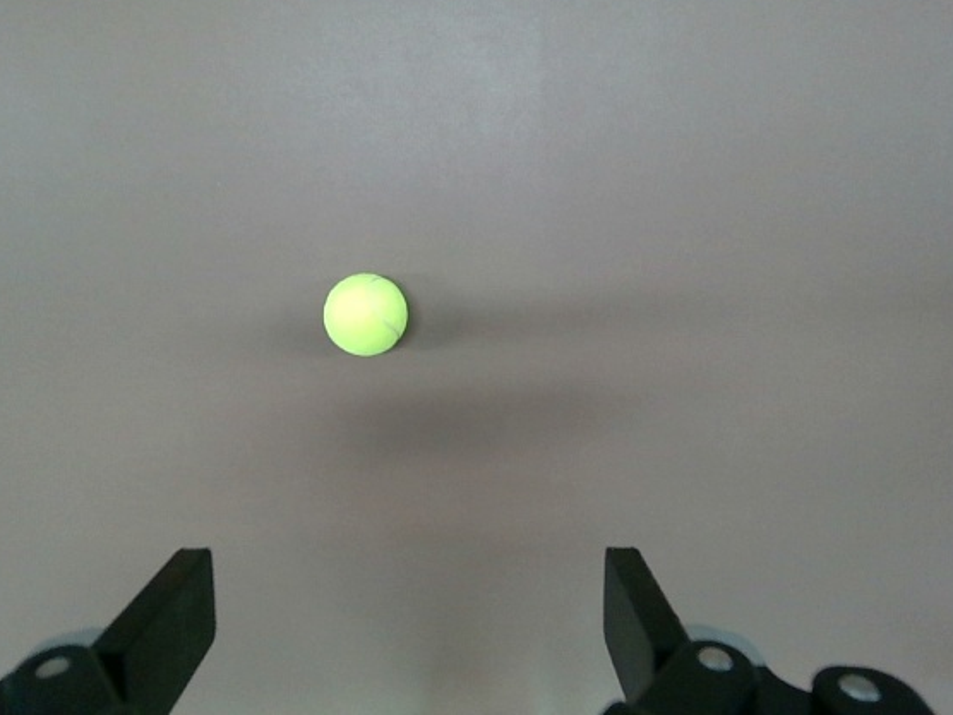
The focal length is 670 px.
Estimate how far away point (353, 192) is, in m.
0.532
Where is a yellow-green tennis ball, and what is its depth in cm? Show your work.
Position in the image: (365, 304)
Opposite edges: (324, 314), (407, 314)
Size in pixels = 407 - 324 = 83 px
Real size ≈ 6.3 cm
Depth = focal length * real size / size in pixels = 670 * 6.3 / 83 = 50.9 cm
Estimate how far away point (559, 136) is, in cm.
51.7
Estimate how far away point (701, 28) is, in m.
0.496
